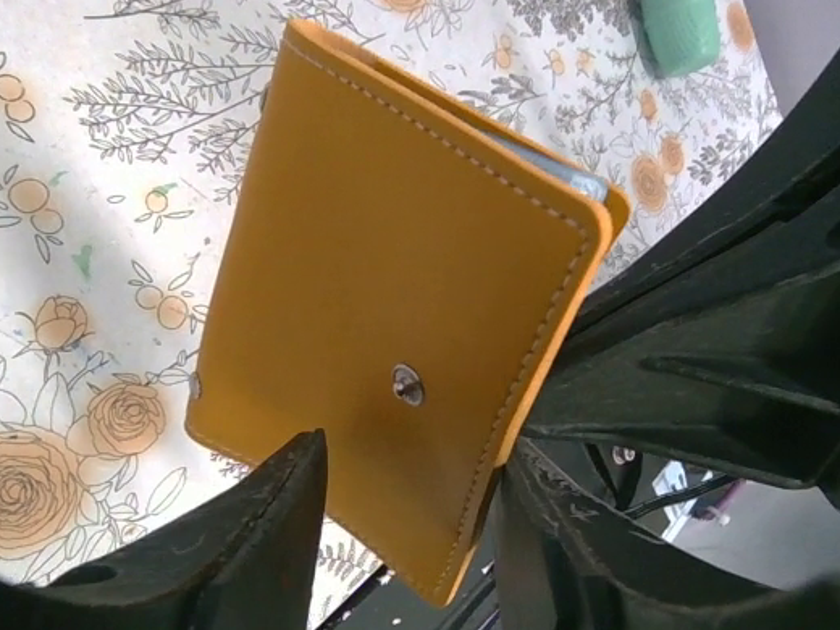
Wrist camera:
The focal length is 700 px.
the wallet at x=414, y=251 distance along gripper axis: 2cm
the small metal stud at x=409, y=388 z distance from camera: 14cm
